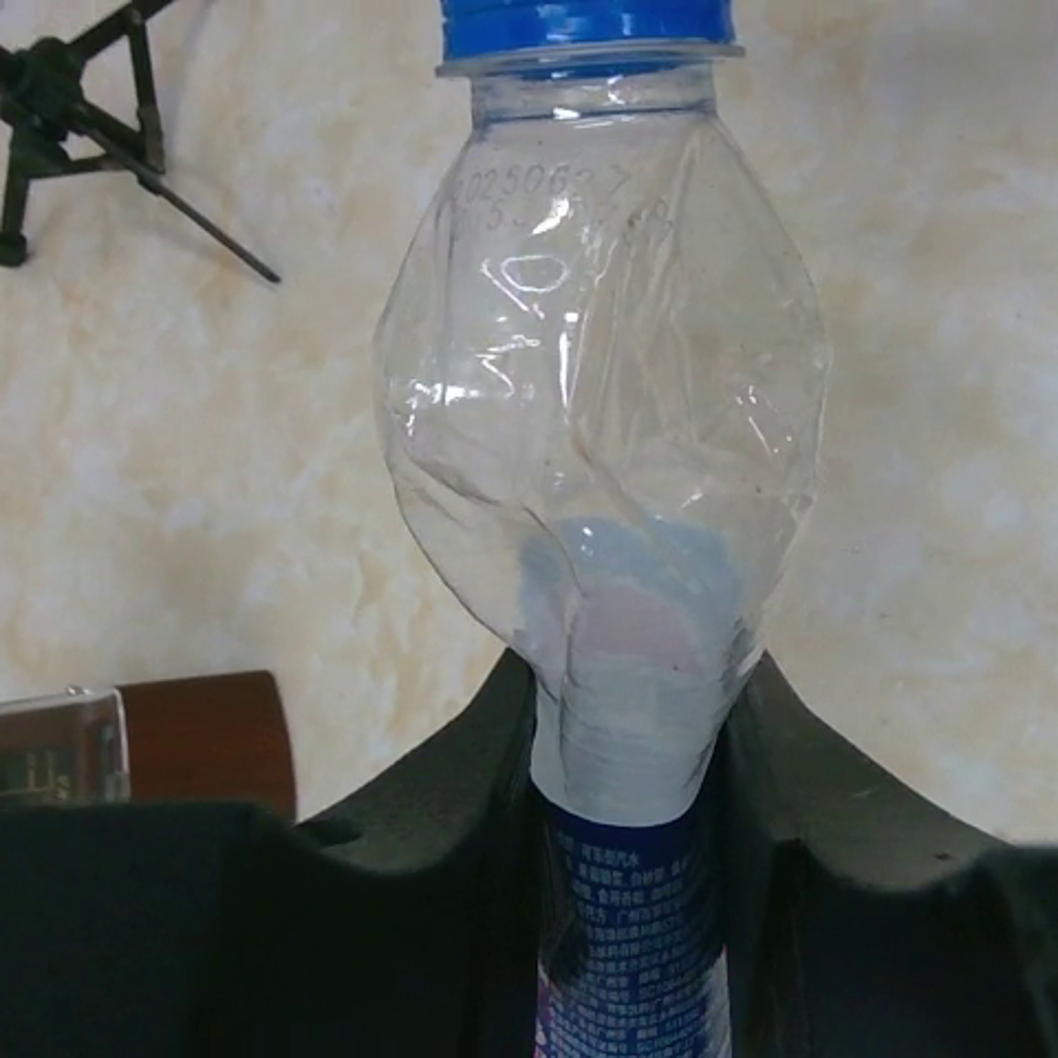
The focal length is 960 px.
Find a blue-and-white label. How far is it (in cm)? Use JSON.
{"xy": [635, 990], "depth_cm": 10.8}
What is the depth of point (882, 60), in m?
0.321
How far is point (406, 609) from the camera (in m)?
0.357
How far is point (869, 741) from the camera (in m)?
0.284
